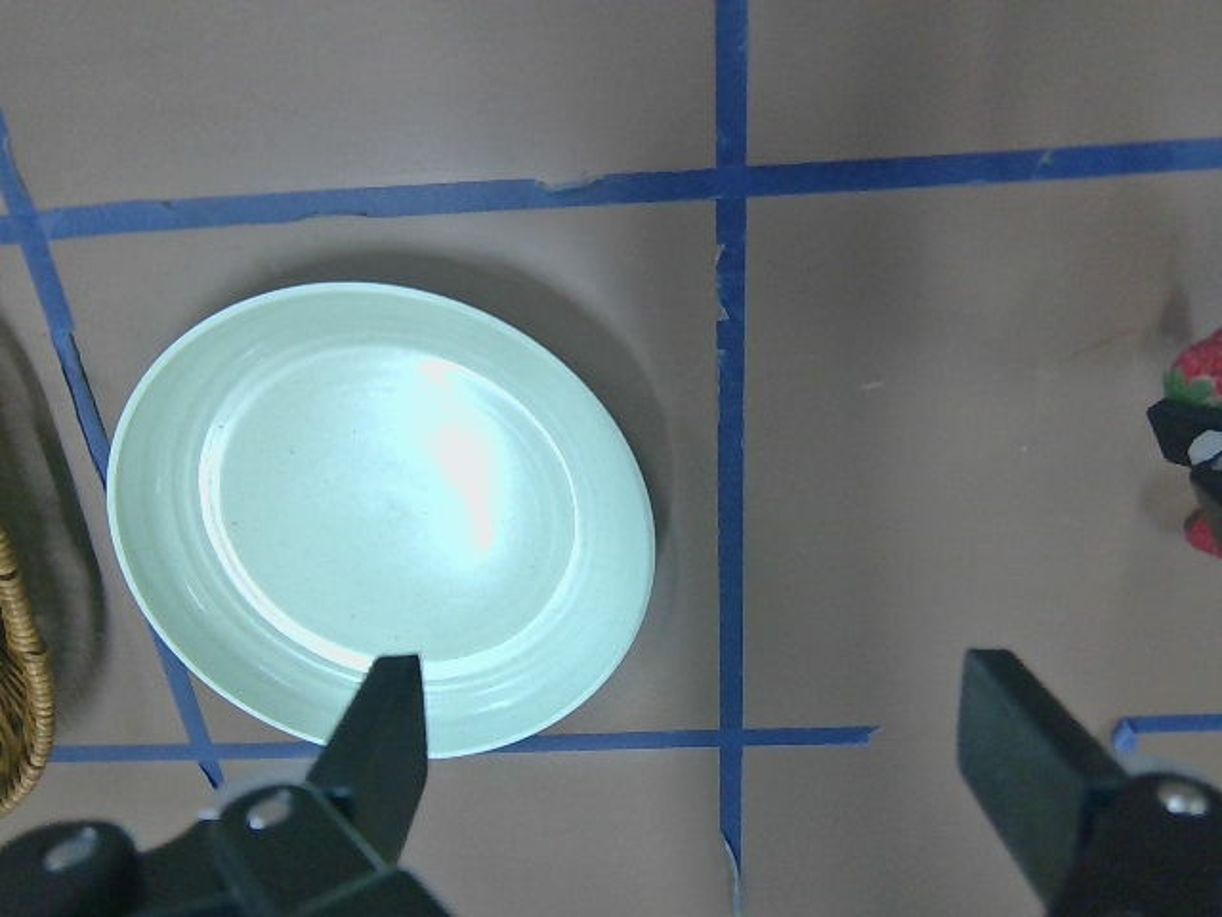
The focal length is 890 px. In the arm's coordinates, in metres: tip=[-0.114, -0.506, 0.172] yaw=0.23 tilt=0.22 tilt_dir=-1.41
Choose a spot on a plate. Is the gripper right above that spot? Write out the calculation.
Plate: pixel (358, 472)
Spot straight below the gripper: (674, 365)
Gap right in the image: about -0.117 m
Gap up in the image: about -0.038 m
Image right, in the arm's axes = (cos(yaw), sin(yaw)) = (cos(0.23), sin(0.23)) = (0.974, 0.228)
Image up, in the arm's axes = (-sin(yaw), cos(yaw)) = (-0.228, 0.974)
Move = gap right * image right + gap up * image up = -0.117 * (0.974, 0.228) + (-0.038) * (-0.228, 0.974) = (-0.105, -0.064) m
Goal = tip + move = (-0.114, -0.506) + (-0.105, -0.064) = (-0.219, -0.570) m
Length of the move = sqrt((-0.105)^2 + (-0.064)^2) = 0.123 m
Lined up (within 0.02 m)? 0.123 >= 0.02, so no
